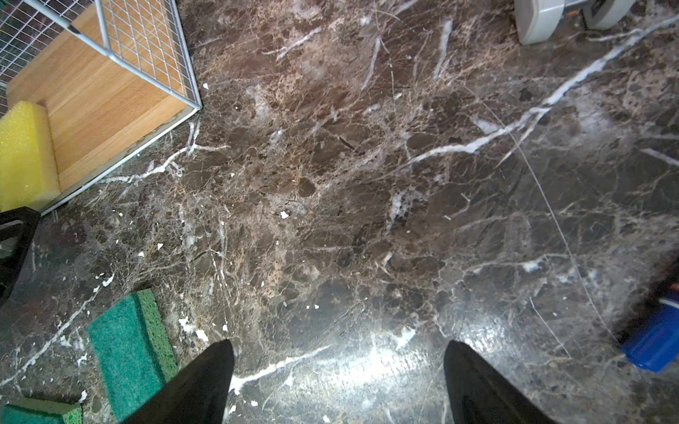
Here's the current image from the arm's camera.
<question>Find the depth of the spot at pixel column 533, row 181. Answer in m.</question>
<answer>0.162 m</answer>
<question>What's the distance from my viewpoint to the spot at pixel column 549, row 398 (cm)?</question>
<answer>15.3 cm</answer>
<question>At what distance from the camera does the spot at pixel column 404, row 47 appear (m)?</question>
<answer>0.193 m</answer>
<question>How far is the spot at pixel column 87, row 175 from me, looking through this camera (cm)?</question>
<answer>27.8 cm</answer>
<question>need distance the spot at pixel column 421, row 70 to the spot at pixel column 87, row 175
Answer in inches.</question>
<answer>14.7 in</answer>
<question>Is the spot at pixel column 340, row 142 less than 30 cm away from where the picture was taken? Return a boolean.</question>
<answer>true</answer>
